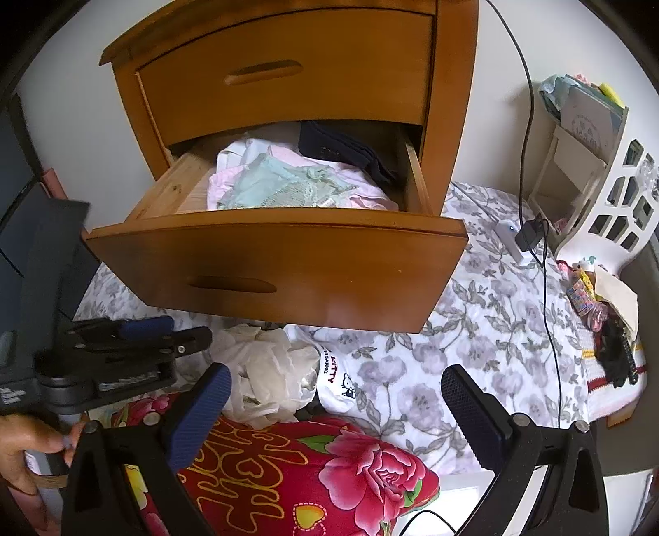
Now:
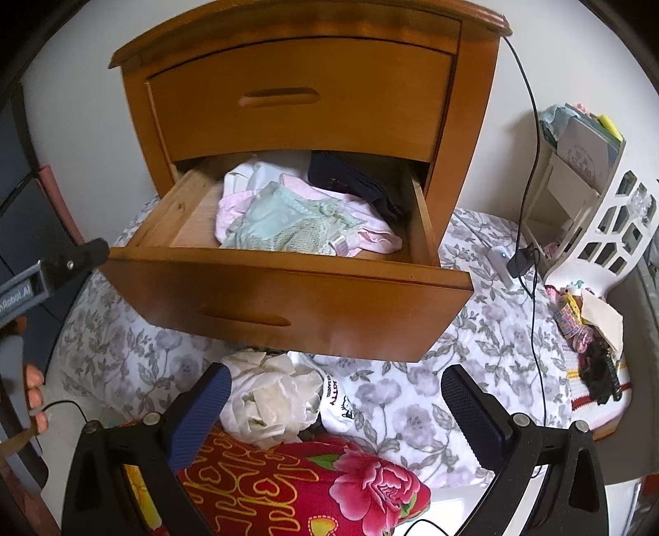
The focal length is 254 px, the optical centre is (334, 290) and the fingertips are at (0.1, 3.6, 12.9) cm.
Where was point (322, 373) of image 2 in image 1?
[319, 348]
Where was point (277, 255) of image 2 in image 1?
[254, 211]
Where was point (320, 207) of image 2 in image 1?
[307, 172]
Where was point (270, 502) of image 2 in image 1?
[253, 485]
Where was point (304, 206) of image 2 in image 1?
[292, 172]
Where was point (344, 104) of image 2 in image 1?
[328, 72]
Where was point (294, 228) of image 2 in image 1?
[280, 193]
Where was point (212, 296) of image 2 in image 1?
[197, 263]
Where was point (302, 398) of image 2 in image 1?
[297, 374]
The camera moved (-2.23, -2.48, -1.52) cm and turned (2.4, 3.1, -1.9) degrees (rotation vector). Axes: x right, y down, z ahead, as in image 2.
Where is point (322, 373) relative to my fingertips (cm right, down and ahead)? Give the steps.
Same point in image 1: (319, 348)
Lens distortion: small
Corrected for the turn = (319, 348) rotated by (-2.4, -3.1, 1.9) degrees = (303, 359)
Parallax in x = 303 − 322 = -19 px
Pixels from centre = 303 − 334 = -31 px
Depth = (focal length × move right − pixels from centre × move ahead) ÷ parallax = (254 × (-2.23) − (-31) × (-1.52)) ÷ (-19) = (-566.42 − 47.12) ÷ (-19) = -613.54 ÷ (-19) = 32.3 cm
Right of the camera ≈ -1.5 cm
Down from the camera ≈ 11.1 cm
From the fingertips = (right, down, depth) − fingertips = (-1.5, 11.1, 32.3) − (0.1, 3.6, 12.9) = (-1.6, 7.5, 19.4) cm
Between the fingers? no
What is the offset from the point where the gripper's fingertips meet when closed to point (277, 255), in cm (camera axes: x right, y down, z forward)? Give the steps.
Same point in image 1: (254, 211)
Lens distortion: too large to triangulate
Depth ≈ 17.6 cm
Right of the camera = (x − centre x) × depth ÷ focal length = (277 − 334) × 17.6 ÷ 254 = -3.9 cm
Down from the camera = (y − centre y) × depth ÷ focal length = (255 − 290) × 17.6 ÷ 254 = -2.4 cm
From the fingertips = (right, down, depth) − fingertips = (-3.9, -2.4, 17.6) − (0.1, 3.6, 12.9) = (-4.0, -6.0, 4.7) cm
Between the fingers? no
